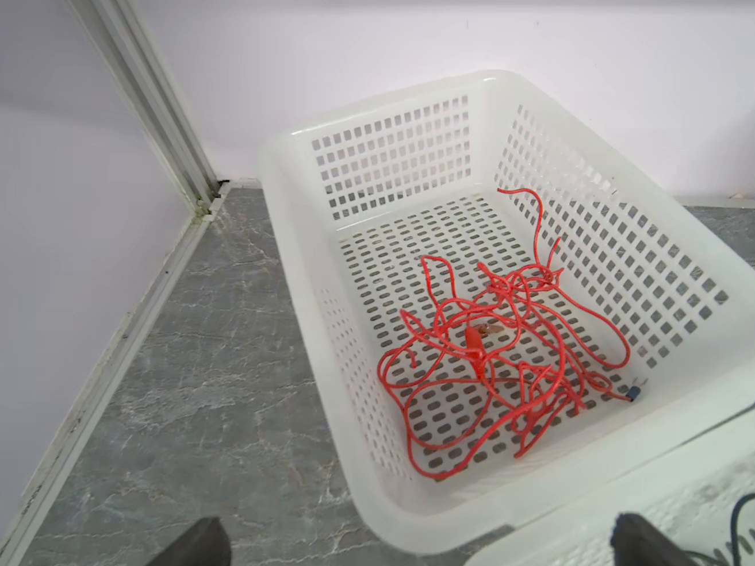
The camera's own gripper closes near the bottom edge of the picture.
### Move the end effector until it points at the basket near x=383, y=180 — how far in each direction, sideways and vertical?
left 2.4cm; up 2.8cm

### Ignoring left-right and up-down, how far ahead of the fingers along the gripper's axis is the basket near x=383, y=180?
36.5cm

